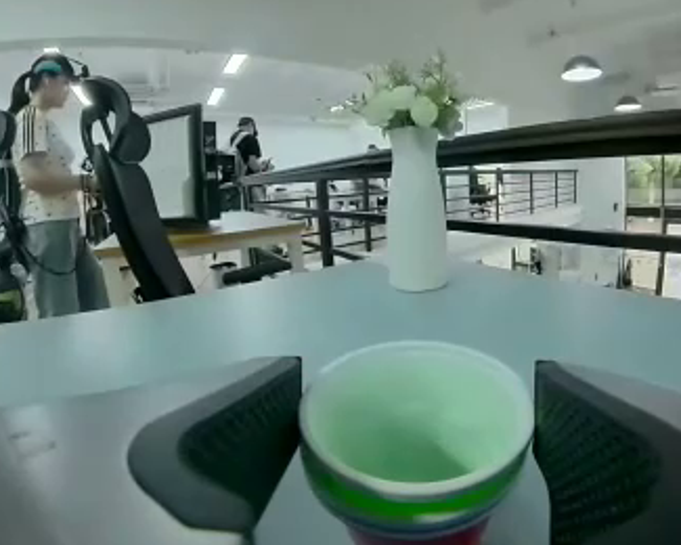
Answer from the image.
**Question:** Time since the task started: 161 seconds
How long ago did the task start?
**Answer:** 161 seconds ago

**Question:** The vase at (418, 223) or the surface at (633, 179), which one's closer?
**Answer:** the vase at (418, 223)

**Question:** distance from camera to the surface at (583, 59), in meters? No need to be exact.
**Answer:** ~2.5 meters

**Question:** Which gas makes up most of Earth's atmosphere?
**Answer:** Nitrogen

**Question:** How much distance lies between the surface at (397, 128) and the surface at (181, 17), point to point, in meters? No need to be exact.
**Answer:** ~3.2 meters

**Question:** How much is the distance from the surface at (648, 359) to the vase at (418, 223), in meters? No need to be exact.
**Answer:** ~0.3 meters

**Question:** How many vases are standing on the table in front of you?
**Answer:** There is one vase.

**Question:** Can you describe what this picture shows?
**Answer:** A gripper's two dark fingers are around a cup at a table with a white vase of flowers, in a bright office with people, a chair and a black railing in the background.

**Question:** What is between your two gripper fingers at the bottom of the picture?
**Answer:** A cup

